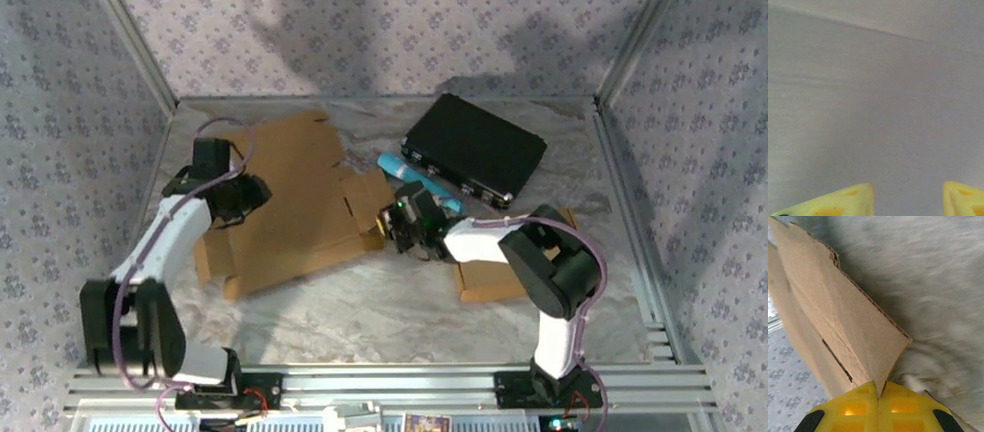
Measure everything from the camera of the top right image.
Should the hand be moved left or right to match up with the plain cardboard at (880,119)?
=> It's left for the plain cardboard at (880,119).
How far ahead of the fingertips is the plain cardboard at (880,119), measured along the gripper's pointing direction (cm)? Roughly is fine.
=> About 13 centimetres.
